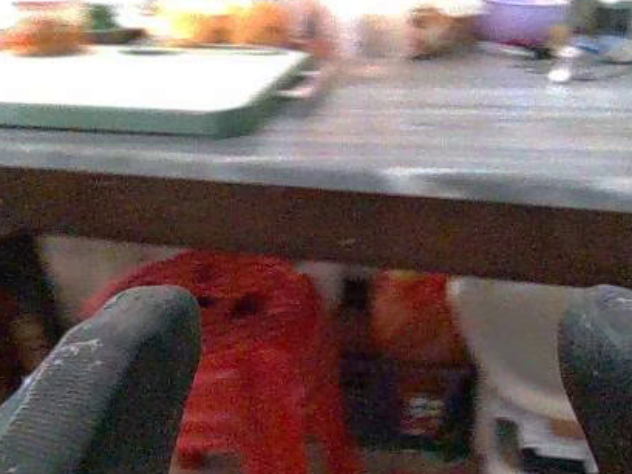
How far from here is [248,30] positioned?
0.809 m

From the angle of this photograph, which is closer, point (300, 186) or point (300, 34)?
point (300, 186)

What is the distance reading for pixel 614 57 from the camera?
2.745 ft

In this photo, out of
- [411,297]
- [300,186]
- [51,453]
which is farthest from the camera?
[411,297]

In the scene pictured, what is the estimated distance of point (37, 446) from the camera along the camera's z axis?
0.197 ft

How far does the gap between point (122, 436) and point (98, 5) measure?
924 millimetres

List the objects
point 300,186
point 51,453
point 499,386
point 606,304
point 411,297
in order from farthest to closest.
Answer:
1. point 411,297
2. point 499,386
3. point 300,186
4. point 606,304
5. point 51,453

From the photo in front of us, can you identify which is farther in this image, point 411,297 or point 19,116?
point 411,297

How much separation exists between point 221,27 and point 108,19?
18.0 cm

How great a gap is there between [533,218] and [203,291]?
452 mm

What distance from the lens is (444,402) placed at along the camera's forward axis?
1039 mm

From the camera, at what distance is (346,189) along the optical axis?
0.457m

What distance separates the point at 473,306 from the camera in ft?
3.292

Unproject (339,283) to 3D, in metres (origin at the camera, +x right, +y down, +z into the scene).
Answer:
(0.039, 0.079, 1.064)

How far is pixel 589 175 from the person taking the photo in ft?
1.446

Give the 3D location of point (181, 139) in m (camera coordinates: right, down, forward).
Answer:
(-0.108, -0.077, 0.516)

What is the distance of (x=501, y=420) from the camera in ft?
2.778

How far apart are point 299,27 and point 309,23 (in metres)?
0.018

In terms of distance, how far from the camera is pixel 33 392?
2.60 inches

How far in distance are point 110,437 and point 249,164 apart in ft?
1.363

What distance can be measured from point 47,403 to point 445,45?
834 millimetres

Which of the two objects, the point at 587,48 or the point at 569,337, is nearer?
the point at 569,337

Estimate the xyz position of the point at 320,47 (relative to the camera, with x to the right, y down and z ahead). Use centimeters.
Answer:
(0.6, -24.2, 82.2)
